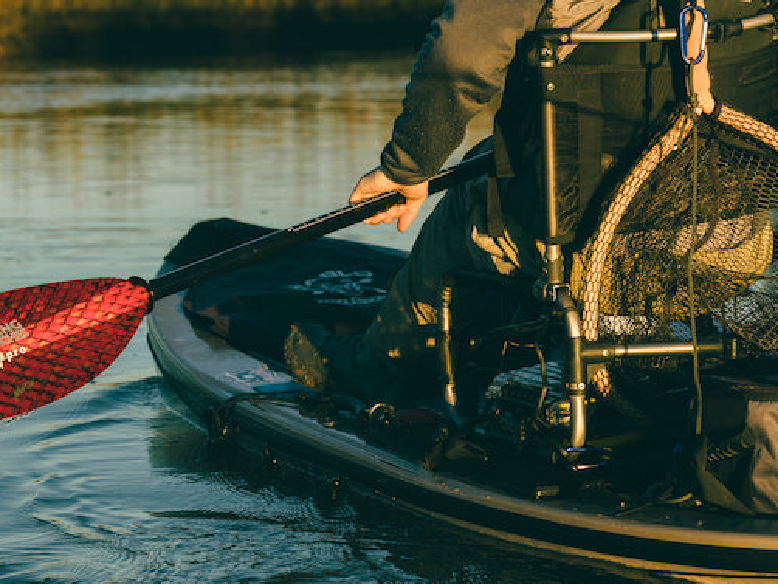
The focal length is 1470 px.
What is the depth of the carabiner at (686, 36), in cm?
348.4
